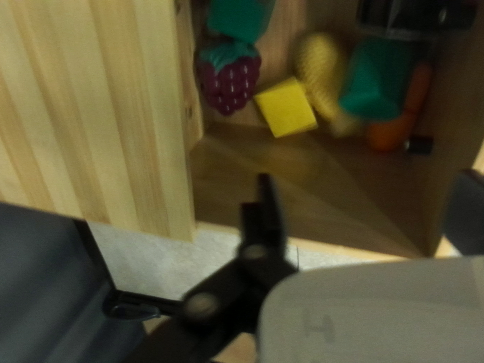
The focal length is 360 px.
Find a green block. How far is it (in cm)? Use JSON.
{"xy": [239, 16], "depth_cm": 23.9}
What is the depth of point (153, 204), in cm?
21.4
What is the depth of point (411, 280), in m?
0.078
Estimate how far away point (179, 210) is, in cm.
21.0
